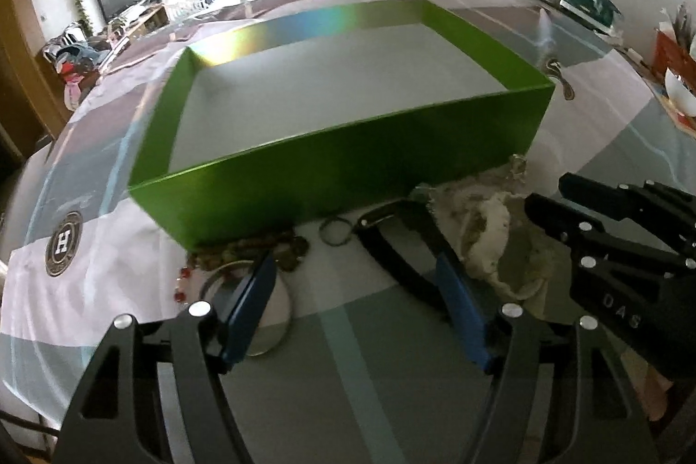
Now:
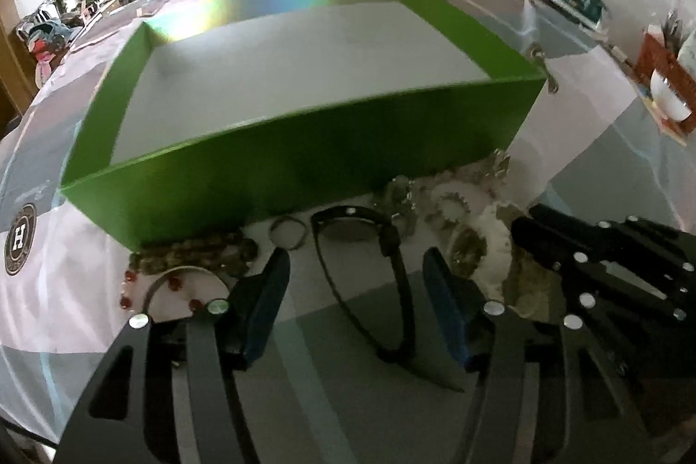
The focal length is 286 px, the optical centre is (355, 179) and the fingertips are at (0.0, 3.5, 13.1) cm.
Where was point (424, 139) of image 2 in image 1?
[449, 146]
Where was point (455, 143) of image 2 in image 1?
[477, 149]
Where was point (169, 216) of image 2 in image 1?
[224, 218]
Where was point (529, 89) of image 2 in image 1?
[541, 97]
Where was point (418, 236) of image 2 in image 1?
[443, 231]
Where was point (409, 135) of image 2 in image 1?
[436, 143]
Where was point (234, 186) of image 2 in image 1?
[282, 191]
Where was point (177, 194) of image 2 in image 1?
[230, 199]
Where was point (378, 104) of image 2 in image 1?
[405, 117]
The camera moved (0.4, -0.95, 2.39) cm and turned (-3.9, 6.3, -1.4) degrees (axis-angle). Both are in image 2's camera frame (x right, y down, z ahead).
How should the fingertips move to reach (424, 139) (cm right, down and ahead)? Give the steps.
Match in image 1: (449, 146)
Lens distortion: small
Corrected for the turn = (449, 146) rotated by (3.9, -6.3, 1.4) degrees = (417, 129)
Parallax in y = 129 − 139 = -10 px
Pixels from centre = 129 − 179 = -50 px
Depth = (focal length × move down − pixels from centre × move ahead) / parallax = (286 × (-0.95) − (-50) × 2.39) / (-10) = (-271.7 − (-119.5)) / (-10) = -152.2 / (-10) = 15.2 cm
Right of the camera ≈ 3.8 cm
Down from the camera ≈ -2.2 cm
From the fingertips = (right, down, depth) − fingertips = (3.8, -2.2, 15.2) − (0.0, 3.5, 13.1) = (3.8, -5.7, 2.1) cm
Between the fingers? no
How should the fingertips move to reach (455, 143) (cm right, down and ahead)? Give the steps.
Match in image 1: (477, 149)
Lens distortion: too large to triangulate
Depth ≈ 16.1 cm
Right of the camera ≈ 5.9 cm
Down from the camera ≈ -2.2 cm
From the fingertips = (right, down, depth) − fingertips = (5.9, -2.2, 16.1) − (0.0, 3.5, 13.1) = (5.9, -5.7, 3.0) cm
Between the fingers? no
